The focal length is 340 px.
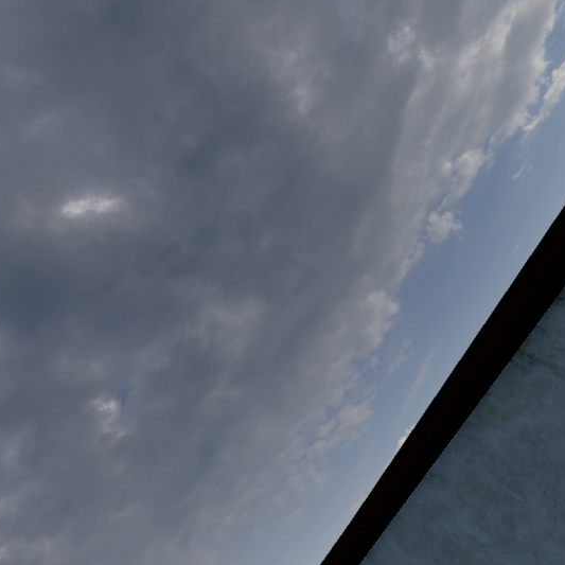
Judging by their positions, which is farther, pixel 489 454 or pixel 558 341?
pixel 489 454

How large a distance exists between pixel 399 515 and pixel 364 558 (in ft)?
2.23

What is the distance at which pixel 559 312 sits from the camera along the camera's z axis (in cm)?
241

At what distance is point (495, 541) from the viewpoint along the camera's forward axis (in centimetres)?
256

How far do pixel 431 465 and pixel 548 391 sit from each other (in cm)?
112

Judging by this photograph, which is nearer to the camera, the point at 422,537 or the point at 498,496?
the point at 498,496

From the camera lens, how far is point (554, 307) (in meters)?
2.43

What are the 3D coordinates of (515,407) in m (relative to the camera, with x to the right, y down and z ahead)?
(1.73, 0.94, 2.54)

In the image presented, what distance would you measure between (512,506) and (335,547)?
72.2 inches

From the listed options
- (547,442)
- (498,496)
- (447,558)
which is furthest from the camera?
(447,558)

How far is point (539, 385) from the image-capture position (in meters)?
2.46

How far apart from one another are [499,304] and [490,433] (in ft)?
3.29

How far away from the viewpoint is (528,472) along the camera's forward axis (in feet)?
8.06

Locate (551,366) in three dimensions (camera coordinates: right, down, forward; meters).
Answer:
(1.88, 0.60, 2.42)

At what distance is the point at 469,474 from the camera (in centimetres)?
272

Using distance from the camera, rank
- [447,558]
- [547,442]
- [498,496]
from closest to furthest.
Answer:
1. [547,442]
2. [498,496]
3. [447,558]

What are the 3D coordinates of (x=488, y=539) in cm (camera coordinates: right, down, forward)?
(159, 200, 259)

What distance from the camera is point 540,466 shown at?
7.93 ft

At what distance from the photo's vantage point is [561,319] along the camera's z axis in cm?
240

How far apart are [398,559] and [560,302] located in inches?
104

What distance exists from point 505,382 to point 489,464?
0.67m

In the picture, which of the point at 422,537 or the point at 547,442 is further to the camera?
the point at 422,537

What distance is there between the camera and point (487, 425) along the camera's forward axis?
2.65 m
